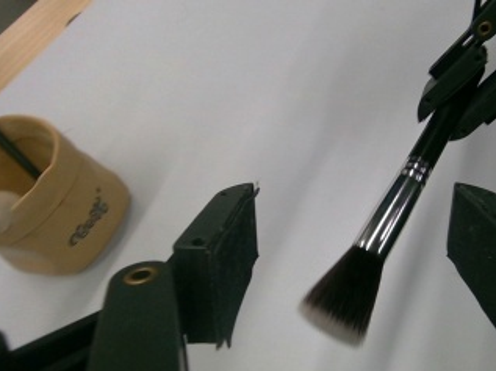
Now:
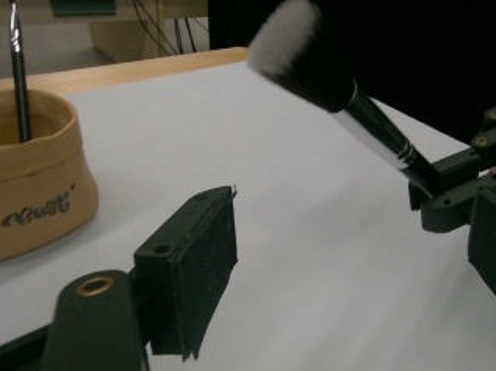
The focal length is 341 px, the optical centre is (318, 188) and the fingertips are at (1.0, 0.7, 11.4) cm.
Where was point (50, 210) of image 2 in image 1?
[96, 217]
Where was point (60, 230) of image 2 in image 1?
[112, 226]
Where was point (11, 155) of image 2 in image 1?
[36, 197]
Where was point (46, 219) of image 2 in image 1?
[97, 225]
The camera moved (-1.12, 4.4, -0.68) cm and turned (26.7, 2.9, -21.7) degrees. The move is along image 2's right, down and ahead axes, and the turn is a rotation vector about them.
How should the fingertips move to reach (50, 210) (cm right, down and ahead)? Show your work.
In image 1: (96, 217)
Lens distortion: small
Without the rotation = (96, 217) rotated by (-26.7, -2.9, 21.7) degrees = (21, 289)
Disparity in y = 289 − 210 = 79 px
Pixels from centre = 289 − 188 = 101 px
Depth = (focal length × move down − pixels from centre × move ahead) ÷ disparity = (341 × 4.4 − 101 × (-0.68)) ÷ 79 = (1500.4 − (-68.68)) ÷ 79 = 1569.08 ÷ 79 = 19.9 cm
Right of the camera ≈ -15.8 cm
Down from the camera ≈ 1.3 cm
Offset = (right, down, depth) − fingertips = (-15.8, 1.3, 19.9) − (1.0, 0.7, 11.4) = (-16.8, 0.6, 8.5) cm
Would the fingertips close on that exact spot? no
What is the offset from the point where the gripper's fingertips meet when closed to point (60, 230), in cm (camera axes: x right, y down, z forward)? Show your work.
In image 1: (112, 226)
Lens distortion: small
Without the rotation = (112, 226) rotated by (-26.7, -2.9, 21.7) degrees = (30, 306)
Disparity in y = 306 − 230 = 76 px
Pixels from centre = 306 − 188 = 118 px
Depth = (focal length × move down − pixels from centre × move ahead) ÷ disparity = (341 × 4.4 − 118 × (-0.68)) ÷ 76 = (1500.4 − (-80.24)) ÷ 76 = 1580.64 ÷ 76 = 20.8 cm
Right of the camera ≈ -15.9 cm
Down from the camera ≈ 2.6 cm
Offset = (right, down, depth) − fingertips = (-15.9, 2.6, 20.8) − (1.0, 0.7, 11.4) = (-16.9, 1.9, 9.4) cm
Would the fingertips close on that exact spot? no
